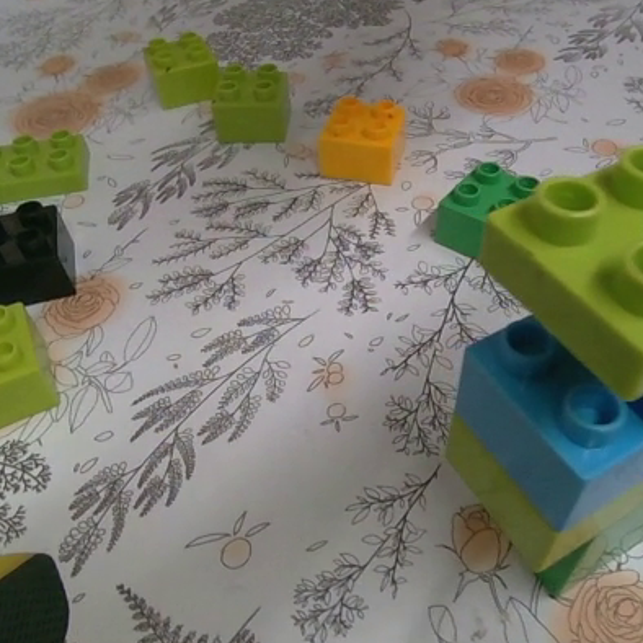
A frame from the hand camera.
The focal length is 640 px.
Reading the image from its right edge, does the orange brick seen at (x=363, y=136) come later than the black brick seen at (x=18, y=253)? Return JSON. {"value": "no"}
If the black brick seen at (x=18, y=253) and the orange brick seen at (x=363, y=136) are sorted by x with reverse=True, which ends up last, the orange brick seen at (x=363, y=136) or the black brick seen at (x=18, y=253)? Return JSON. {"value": "the black brick"}
